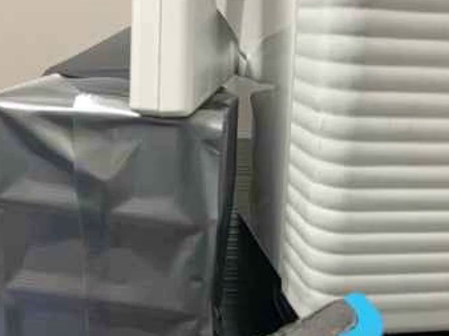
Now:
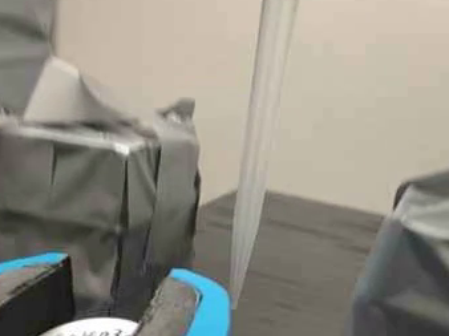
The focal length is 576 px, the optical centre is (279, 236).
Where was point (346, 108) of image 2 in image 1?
[103, 29]
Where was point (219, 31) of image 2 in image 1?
out of view
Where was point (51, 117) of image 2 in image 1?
out of view
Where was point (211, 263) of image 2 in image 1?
out of view
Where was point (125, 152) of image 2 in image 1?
out of view
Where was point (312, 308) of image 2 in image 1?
hidden
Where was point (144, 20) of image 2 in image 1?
out of view
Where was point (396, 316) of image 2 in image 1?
[18, 210]
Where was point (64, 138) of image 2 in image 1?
out of view
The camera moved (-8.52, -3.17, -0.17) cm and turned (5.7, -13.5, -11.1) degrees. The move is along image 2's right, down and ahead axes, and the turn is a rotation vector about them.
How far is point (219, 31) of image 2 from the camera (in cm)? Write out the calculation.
Same point in image 1: out of view, so can't triangulate
Estimated depth: about 82.4 cm
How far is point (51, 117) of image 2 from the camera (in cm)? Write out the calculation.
Same point in image 1: out of view, so can't triangulate
Estimated depth: about 31.4 cm
